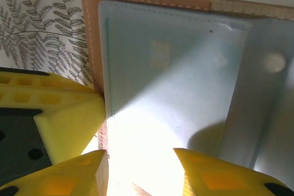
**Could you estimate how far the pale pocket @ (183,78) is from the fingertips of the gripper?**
39 millimeters.

